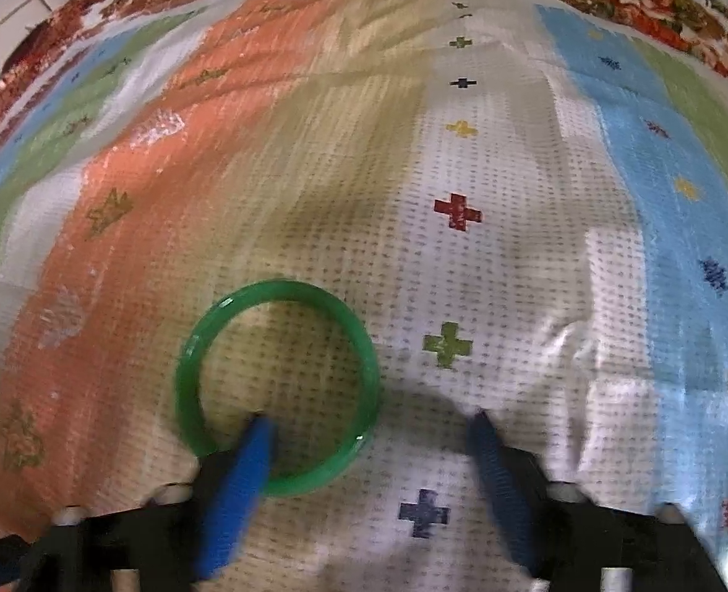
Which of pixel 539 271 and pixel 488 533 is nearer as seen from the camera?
pixel 488 533

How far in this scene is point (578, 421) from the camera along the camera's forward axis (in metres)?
0.11

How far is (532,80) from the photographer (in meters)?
0.20

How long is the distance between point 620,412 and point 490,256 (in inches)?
3.01

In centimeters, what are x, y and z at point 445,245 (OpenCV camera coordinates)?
(3.1, -2.0, 14.3)

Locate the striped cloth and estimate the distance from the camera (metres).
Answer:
[656,233], 0.140 metres

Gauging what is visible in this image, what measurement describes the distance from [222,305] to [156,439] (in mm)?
57

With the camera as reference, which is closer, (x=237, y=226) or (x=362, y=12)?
(x=237, y=226)

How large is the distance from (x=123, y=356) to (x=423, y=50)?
263 mm

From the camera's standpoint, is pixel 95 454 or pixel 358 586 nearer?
pixel 358 586

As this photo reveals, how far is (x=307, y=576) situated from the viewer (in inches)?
3.76

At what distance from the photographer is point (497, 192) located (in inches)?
6.11

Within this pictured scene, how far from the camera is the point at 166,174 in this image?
0.19 meters

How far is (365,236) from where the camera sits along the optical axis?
14.9cm

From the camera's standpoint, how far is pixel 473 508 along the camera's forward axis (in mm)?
101

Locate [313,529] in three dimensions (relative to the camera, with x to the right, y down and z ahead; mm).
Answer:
(-16, 72, 103)

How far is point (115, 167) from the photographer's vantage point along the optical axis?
0.653 feet

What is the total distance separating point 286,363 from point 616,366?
12.0cm
